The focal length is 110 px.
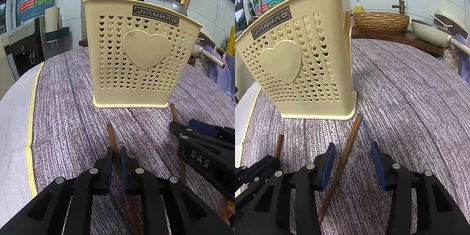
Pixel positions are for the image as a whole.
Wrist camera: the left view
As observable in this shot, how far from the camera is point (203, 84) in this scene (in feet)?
0.931

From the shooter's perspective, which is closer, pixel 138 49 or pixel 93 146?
pixel 138 49

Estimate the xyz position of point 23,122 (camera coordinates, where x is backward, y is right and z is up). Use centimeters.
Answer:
(-14.1, -16.3, -0.7)

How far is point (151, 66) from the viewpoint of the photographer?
0.122m

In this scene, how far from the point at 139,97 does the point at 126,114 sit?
0.111ft

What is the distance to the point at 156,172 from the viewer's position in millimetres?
112

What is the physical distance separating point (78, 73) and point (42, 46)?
50.8 centimetres

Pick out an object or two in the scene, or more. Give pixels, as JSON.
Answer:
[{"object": "water dispenser", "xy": [24, 45]}]

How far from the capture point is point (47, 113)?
0.520 ft

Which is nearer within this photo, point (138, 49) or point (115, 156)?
point (138, 49)

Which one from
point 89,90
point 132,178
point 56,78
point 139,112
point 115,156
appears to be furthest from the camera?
point 56,78

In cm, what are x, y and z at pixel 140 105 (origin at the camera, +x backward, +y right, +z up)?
(-17.6, 3.7, 1.9)

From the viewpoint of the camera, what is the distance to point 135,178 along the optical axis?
0.070 metres

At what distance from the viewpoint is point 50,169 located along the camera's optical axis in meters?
0.104

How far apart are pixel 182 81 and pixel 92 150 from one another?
0.287 m

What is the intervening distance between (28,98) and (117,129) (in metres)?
0.203

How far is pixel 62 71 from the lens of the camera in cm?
25.3

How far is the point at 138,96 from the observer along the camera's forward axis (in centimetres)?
16.3
